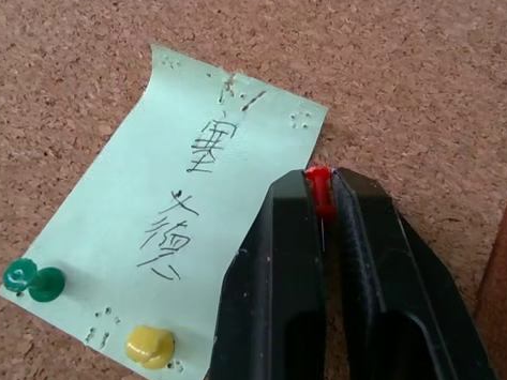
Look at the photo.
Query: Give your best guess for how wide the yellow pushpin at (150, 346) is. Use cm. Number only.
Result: 1.0
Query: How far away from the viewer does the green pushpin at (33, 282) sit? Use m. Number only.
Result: 0.086
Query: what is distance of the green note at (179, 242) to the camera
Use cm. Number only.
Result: 9.9
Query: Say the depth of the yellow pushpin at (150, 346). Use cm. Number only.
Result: 8.6
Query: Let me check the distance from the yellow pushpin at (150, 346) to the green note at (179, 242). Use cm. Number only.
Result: 2.3
